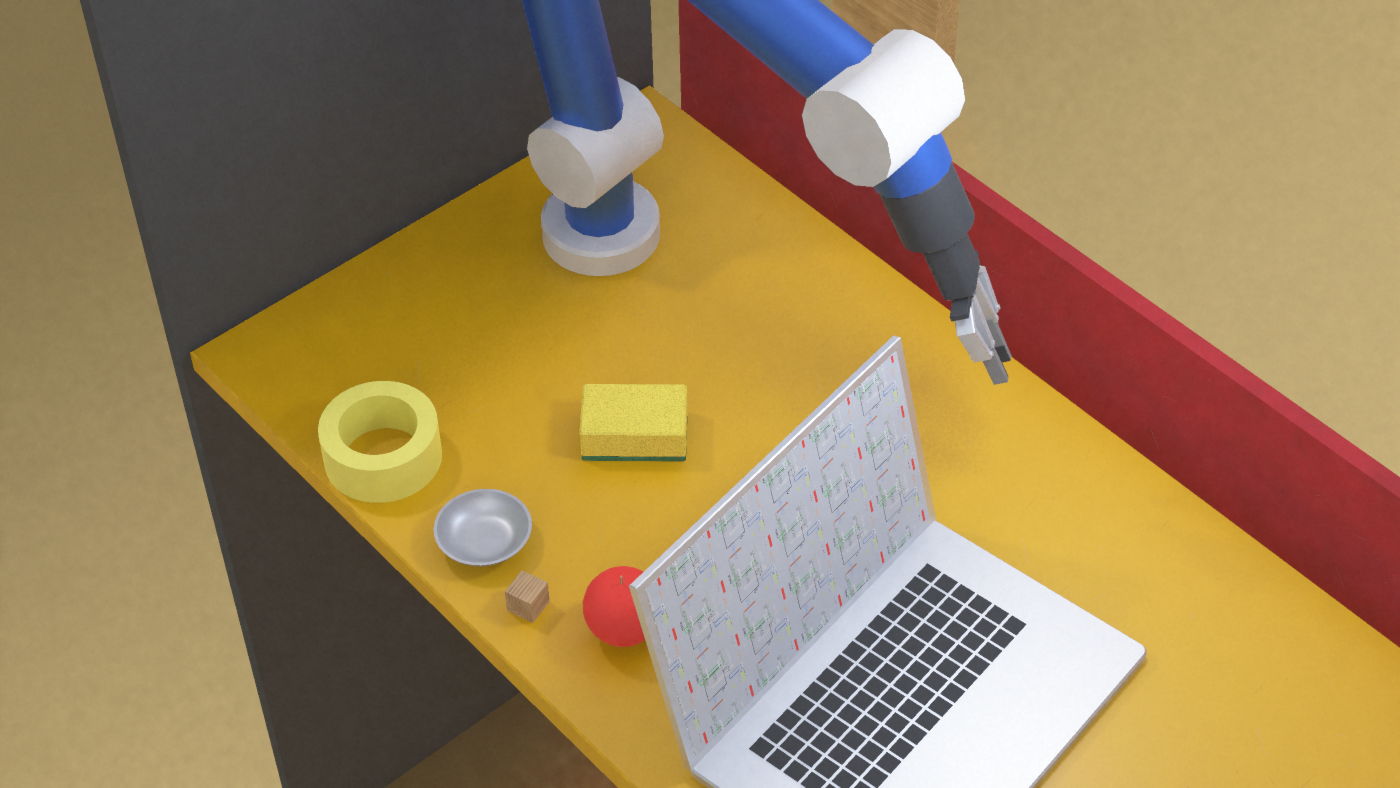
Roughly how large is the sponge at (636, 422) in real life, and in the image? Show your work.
Physical size ≈ 10.2 cm
Endpoints: (580, 422), (686, 422)
Size in the image = 686 - 580 = 106 px
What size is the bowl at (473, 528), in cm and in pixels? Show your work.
Physical size ≈ 9.0 cm
Endpoints: (434, 528), (530, 528)
Size in the image = 530 - 434 = 96 px
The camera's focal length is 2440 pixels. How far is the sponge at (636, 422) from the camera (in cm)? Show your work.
Depth = focal length × physical size / size in the image = 2440 × 10.2 / 106 = 234.8 cm
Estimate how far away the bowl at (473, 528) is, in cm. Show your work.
Depth = focal length × physical size / size in the image = 2440 × 9.0 / 96 = 228.8 cm
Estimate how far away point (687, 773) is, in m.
2.121
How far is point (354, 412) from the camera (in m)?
2.361
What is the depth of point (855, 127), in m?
2.018
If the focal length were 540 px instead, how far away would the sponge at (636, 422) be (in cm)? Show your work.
Depth = focal length × physical size / size in the image = 540 × 10.2 / 106 = 52.0 cm
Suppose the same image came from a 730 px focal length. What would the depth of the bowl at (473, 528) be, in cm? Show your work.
Depth = focal length × physical size / size in the image = 730 × 9.0 / 96 = 68.4 cm
